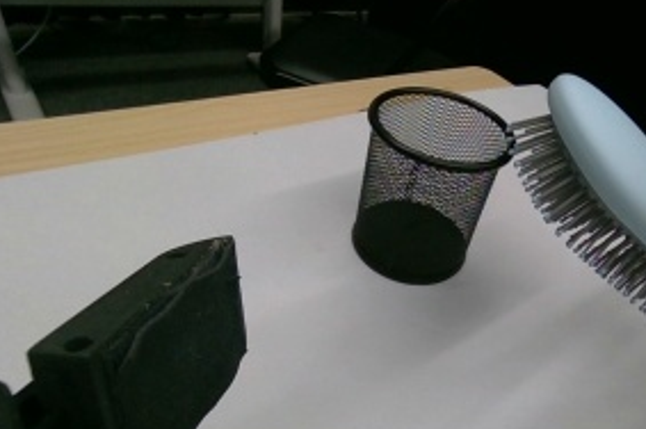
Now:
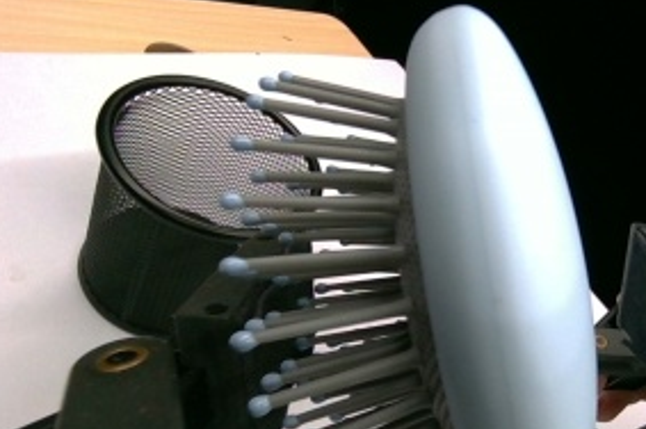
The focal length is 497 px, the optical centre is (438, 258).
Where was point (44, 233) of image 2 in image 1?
[328, 224]
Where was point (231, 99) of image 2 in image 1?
[438, 97]
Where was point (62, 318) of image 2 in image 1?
[350, 272]
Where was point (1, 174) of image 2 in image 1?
[298, 193]
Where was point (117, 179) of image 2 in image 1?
[387, 143]
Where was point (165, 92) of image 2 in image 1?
[399, 98]
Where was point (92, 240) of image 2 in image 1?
[364, 211]
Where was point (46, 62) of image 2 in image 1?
[307, 127]
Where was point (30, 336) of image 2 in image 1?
[335, 283]
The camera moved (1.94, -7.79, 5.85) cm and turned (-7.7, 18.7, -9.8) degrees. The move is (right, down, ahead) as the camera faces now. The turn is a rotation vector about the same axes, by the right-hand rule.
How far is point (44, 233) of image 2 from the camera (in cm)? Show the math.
Same point in image 1: (328, 224)
Lens distortion: small
Without the rotation = (328, 224) rotated by (7.7, -18.7, 9.8) degrees = (148, 109)
Shift in y = 109 − 233 = -124 px
Pixels from centre = 109 − 258 = -149 px
Depth = (focal length × move down − pixels from centre × move ahead) ÷ shift = (497 × (-7.79) − (-149) × 5.85) ÷ (-124) = (-3871.63 − (-871.65)) ÷ (-124) = -2999.98 ÷ (-124) = 24.2 cm
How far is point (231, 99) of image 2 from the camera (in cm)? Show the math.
Same point in image 1: (438, 97)
Lens distortion: small
Without the rotation = (438, 97) rotated by (7.7, -18.7, 9.8) degrees = (303, -3)
Shift in y = -3 − 99 = -102 px
Pixels from centre = -3 − 258 = -261 px
Depth = (focal length × move down − pixels from centre × move ahead) ÷ shift = (497 × (-7.79) − (-261) × 5.85) ÷ (-102) = (-3871.63 − (-1526.85)) ÷ (-102) = -2344.78 ÷ (-102) = 23.0 cm
